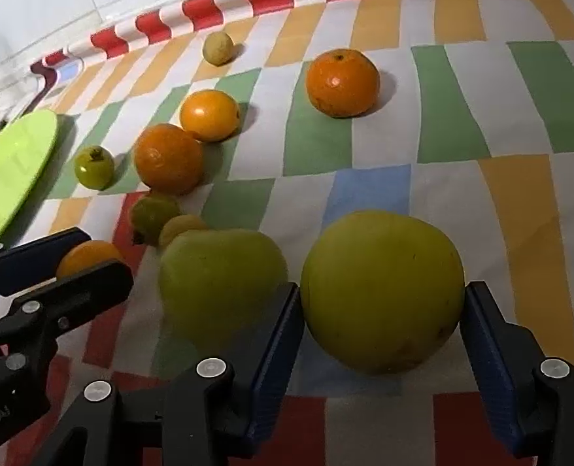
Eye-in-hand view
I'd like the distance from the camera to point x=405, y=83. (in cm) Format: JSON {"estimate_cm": 22.7}
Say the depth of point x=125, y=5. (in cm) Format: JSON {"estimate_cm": 39.1}
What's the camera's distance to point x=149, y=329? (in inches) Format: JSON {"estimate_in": 7.1}
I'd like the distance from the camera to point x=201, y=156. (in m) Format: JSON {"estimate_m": 0.219}
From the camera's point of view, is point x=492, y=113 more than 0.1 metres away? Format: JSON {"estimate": true}
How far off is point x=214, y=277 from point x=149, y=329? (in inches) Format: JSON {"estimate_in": 2.9}
